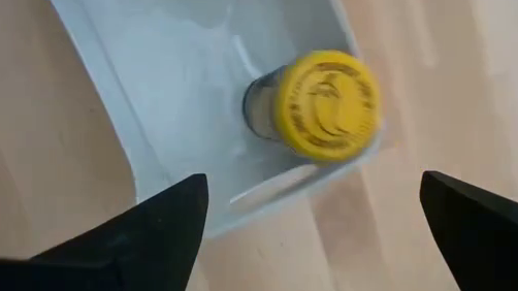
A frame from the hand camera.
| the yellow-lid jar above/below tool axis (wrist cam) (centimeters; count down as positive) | -1.7 |
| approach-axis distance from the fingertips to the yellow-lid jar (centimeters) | 4.3 |
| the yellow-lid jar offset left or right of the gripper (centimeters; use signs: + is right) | 0.4 |
